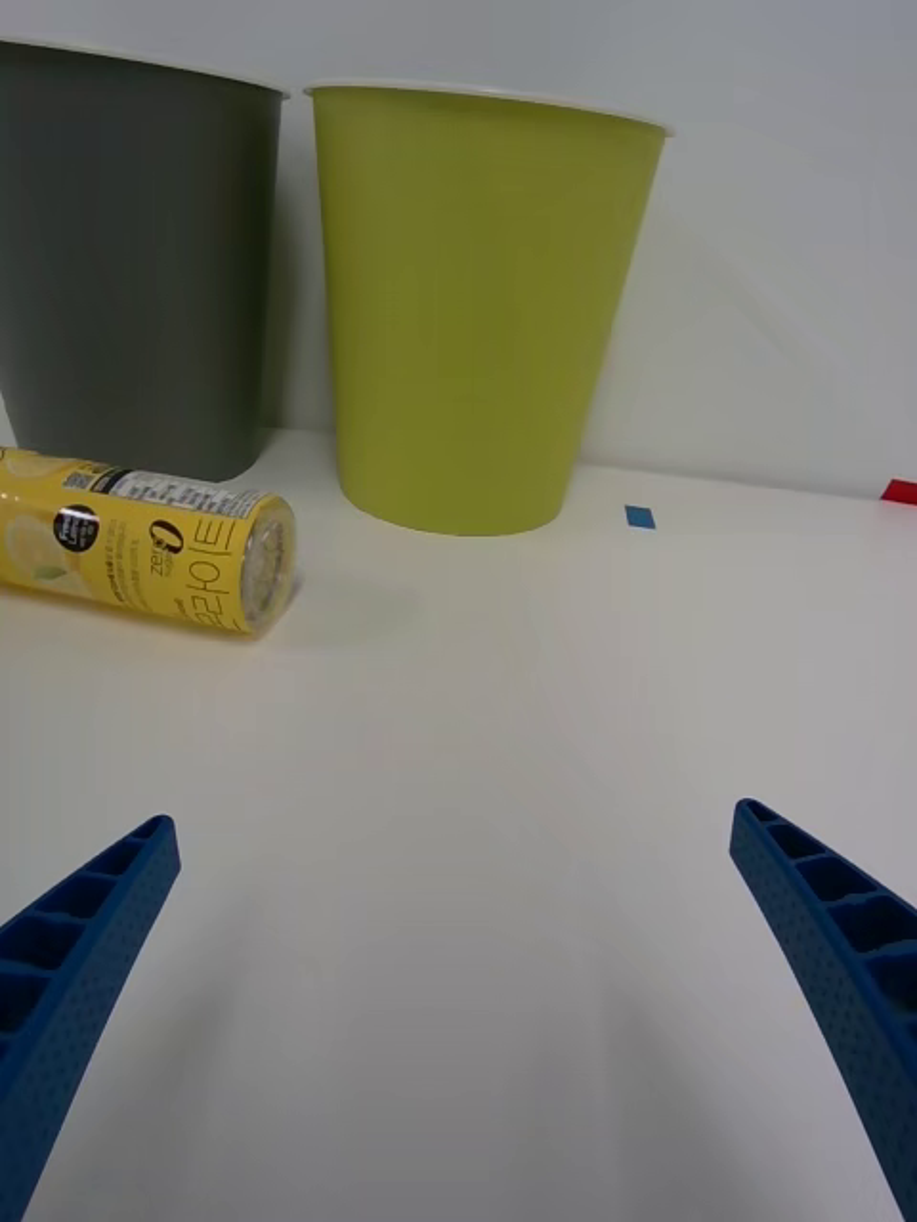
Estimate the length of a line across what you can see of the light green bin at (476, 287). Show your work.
Real size ≈ 22.6 cm
Edge pixels: (435, 529), (490, 93)
Size in the image = √((490 − 435)² + (529 − 93)²) = 439 px
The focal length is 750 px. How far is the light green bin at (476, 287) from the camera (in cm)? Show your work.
Distance = focal length × real size / size in the image = 750 × 22.6 / 439 = 38.6 cm
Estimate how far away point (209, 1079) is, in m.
0.180
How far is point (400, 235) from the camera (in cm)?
37.9
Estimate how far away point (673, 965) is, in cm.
22.0
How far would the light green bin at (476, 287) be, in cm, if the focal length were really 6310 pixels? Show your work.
Distance = focal length × real size / size in the image = 6310 × 22.6 / 439 = 324.8 cm
